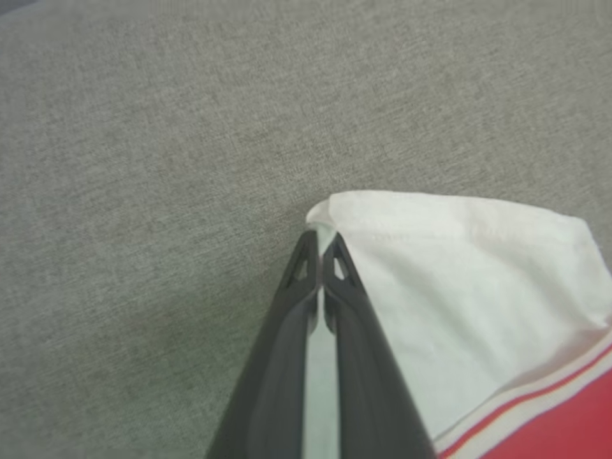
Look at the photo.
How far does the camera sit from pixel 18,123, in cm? 12.1
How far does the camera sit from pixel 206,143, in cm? 12.4
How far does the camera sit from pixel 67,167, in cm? 12.0
